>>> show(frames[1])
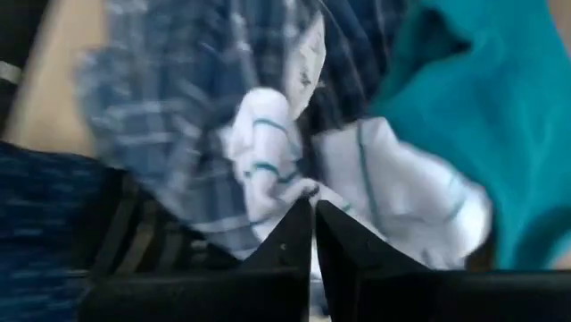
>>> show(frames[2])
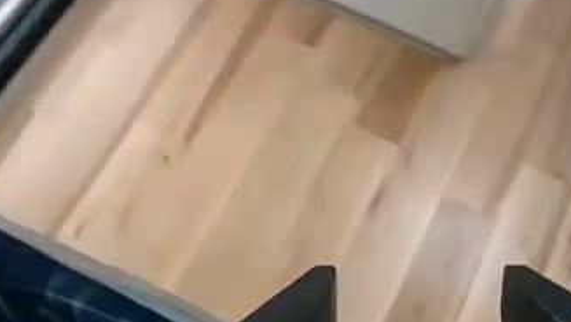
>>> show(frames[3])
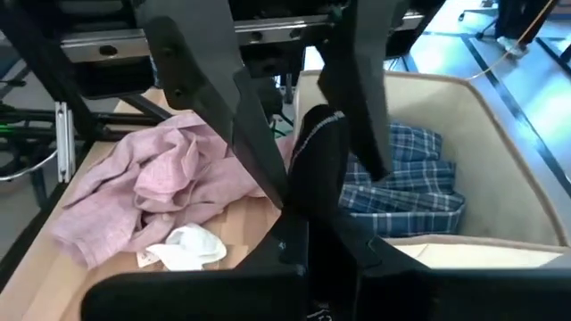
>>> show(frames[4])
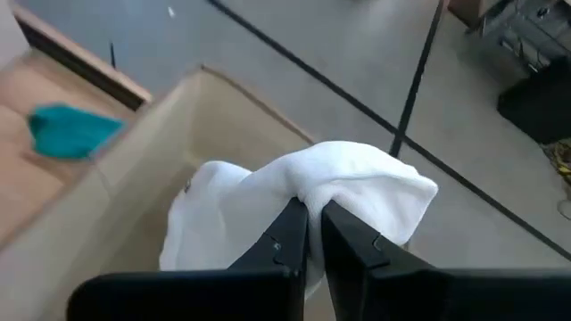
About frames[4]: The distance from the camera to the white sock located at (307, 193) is 4 in.
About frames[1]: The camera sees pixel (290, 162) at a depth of 5 in.
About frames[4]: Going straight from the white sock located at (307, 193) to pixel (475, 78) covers 131 in.
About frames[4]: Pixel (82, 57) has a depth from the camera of 17 in.
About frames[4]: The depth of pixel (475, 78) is 110 in.
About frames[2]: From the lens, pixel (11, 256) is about 13 in away.
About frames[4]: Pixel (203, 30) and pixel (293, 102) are 27 in apart.
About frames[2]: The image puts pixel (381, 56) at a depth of 17 in.
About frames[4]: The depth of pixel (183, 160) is 18 in.
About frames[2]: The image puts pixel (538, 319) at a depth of 3 in.
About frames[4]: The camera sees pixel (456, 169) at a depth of 84 in.
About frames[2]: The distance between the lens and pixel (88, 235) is 16 in.
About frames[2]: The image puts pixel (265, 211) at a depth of 16 in.
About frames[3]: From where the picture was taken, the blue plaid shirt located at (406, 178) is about 18 in away.
